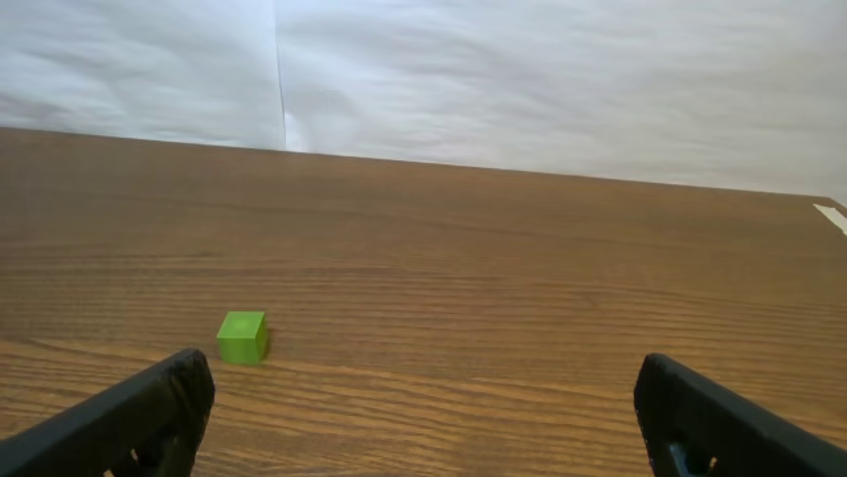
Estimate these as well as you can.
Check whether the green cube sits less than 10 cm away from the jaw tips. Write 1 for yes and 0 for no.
0

